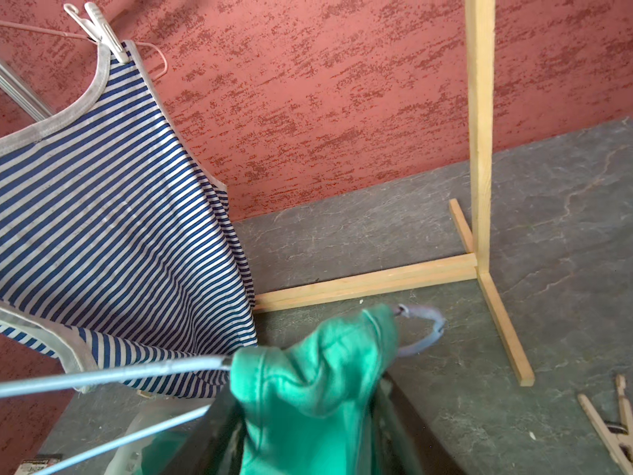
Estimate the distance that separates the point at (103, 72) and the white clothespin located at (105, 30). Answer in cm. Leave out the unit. 4.6
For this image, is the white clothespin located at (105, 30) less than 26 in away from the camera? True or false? True
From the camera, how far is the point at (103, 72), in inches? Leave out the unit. 11.7
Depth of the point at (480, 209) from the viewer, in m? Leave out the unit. 0.296
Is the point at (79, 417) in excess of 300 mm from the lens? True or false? True
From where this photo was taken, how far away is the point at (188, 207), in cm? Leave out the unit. 37.8
